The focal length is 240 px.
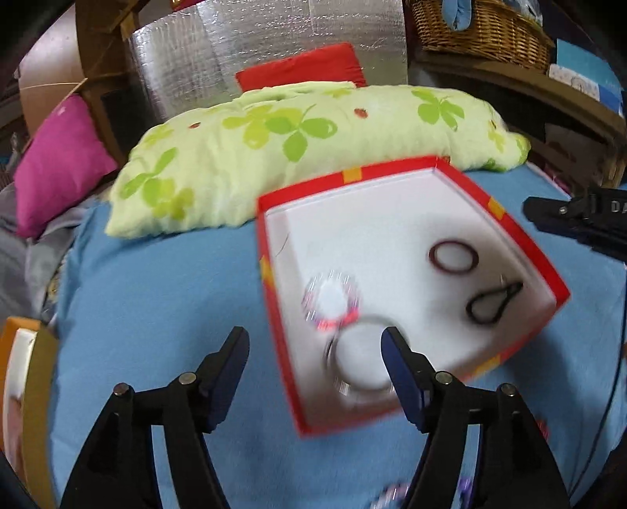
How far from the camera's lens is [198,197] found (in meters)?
0.275

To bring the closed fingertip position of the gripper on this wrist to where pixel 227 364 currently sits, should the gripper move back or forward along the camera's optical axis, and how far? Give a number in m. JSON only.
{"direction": "back", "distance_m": 0.047}

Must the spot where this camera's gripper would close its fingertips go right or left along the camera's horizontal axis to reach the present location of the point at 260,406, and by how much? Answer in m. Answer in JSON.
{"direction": "left", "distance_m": 0.040}

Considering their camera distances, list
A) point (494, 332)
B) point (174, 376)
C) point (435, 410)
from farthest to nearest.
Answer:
point (174, 376), point (494, 332), point (435, 410)

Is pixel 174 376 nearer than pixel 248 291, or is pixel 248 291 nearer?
pixel 174 376

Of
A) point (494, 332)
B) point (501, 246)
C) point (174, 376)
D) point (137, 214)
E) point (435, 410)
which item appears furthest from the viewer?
point (137, 214)

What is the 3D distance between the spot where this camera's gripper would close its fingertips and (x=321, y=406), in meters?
0.066

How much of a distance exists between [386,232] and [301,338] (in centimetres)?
14.1

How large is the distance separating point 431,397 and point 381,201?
25.3 cm

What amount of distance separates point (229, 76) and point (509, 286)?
0.951 m

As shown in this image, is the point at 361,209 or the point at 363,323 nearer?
the point at 363,323

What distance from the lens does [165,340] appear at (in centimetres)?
20.5

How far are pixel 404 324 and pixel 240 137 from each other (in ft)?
0.947

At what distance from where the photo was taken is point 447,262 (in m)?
0.206

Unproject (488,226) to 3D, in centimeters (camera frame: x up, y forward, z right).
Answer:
(5.1, 22.8, 20.8)

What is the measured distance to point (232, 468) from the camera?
123mm

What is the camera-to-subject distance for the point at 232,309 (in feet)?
0.727

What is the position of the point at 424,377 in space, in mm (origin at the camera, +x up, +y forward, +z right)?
(-39, 74, 40)

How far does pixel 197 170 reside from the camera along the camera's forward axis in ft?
0.873

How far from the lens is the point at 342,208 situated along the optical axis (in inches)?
11.13

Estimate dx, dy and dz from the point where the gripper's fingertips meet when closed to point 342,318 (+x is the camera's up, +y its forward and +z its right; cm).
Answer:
(-0.5, 6.1, 2.4)

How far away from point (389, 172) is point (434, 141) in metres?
0.088

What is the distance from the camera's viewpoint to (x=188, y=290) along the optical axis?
0.810ft

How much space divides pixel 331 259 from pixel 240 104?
53.3 centimetres

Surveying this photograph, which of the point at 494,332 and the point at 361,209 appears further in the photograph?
the point at 361,209

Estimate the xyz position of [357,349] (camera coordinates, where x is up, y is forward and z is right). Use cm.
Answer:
(-6.1, 17.3, 3.4)

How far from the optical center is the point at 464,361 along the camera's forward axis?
5.81 inches
